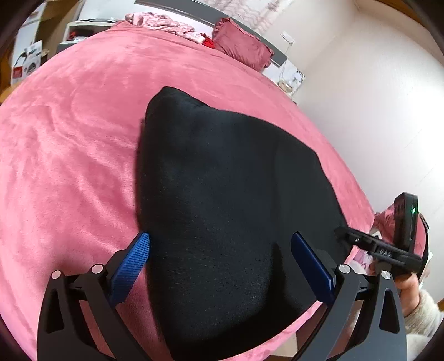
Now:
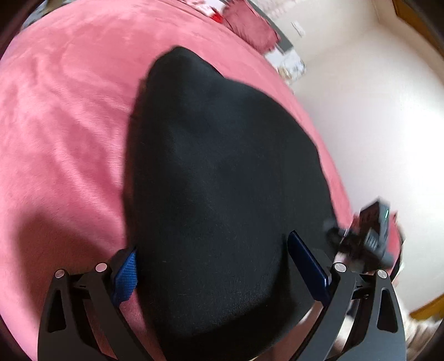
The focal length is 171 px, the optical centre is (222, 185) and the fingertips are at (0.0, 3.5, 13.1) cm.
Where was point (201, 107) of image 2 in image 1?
[186, 140]
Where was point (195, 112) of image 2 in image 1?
[180, 145]
